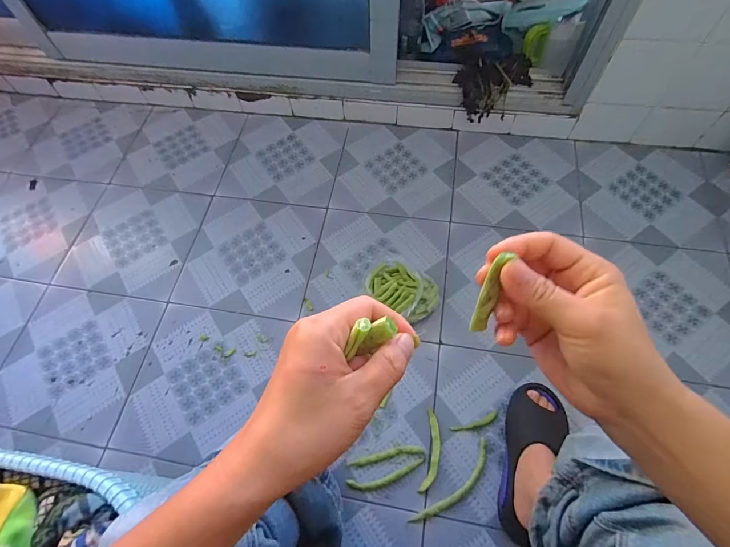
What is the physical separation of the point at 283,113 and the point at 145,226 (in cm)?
47.6

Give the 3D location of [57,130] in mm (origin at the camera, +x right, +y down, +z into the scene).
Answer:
(-889, -415, 1094)

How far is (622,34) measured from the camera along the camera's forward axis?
30.25 inches

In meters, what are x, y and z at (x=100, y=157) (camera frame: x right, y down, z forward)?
(-0.726, -0.320, 1.040)

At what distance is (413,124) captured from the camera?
40.78 inches

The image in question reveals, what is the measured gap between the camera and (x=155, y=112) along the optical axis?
1.115 meters

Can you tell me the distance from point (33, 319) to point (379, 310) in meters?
0.954

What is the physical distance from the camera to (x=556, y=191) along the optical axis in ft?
3.053

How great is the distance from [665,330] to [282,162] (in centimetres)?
95.2

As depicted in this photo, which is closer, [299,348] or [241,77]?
[299,348]

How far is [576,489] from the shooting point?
0.408m

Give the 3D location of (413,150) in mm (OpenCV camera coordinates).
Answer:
(129, -325, 1011)

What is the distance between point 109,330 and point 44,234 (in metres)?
0.347

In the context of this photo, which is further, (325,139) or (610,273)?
(325,139)

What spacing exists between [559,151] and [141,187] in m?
1.077

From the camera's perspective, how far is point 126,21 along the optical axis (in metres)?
1.036

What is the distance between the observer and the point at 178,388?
2.510ft

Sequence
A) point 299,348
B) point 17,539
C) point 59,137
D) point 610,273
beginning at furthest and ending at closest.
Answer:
1. point 59,137
2. point 17,539
3. point 610,273
4. point 299,348

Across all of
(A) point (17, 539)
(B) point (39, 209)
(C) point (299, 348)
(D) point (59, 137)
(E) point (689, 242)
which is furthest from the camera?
(D) point (59, 137)

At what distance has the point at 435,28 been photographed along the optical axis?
0.963 meters

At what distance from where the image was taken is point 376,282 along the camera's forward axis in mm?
811

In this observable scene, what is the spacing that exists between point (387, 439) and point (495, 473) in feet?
0.640

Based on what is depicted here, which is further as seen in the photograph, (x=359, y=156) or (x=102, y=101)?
(x=102, y=101)
